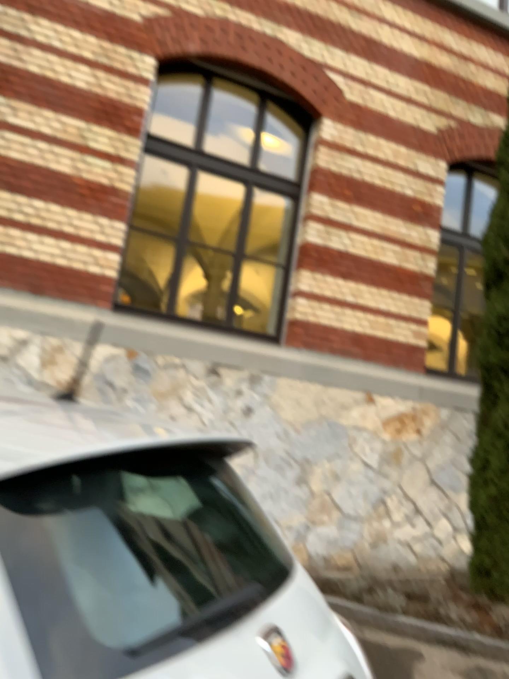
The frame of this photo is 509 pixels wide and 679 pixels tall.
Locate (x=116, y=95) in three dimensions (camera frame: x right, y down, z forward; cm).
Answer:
(-118, -203, 494)

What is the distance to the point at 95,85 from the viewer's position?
487cm

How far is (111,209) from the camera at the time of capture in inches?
193

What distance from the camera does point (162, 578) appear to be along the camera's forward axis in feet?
3.76

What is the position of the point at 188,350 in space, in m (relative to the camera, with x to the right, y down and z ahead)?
(-0.56, 0.16, 4.96)

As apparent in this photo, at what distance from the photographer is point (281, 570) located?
1.50 metres

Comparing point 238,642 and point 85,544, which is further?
point 238,642

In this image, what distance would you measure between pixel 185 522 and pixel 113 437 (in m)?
0.28

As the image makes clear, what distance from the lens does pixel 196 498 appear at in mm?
1403

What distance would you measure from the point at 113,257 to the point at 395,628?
3.57 m

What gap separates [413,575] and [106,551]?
13.1 feet

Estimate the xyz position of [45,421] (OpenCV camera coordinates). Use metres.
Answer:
(-0.42, 0.18, 1.16)

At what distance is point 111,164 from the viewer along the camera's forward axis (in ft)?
16.1

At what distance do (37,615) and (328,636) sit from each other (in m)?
0.90

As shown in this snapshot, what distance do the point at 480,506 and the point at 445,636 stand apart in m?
0.97

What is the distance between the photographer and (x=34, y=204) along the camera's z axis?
4.65m

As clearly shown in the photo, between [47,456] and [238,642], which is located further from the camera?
[238,642]

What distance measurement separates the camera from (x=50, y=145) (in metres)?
4.72

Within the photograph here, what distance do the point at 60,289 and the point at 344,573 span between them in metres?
3.23

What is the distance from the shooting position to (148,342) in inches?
188
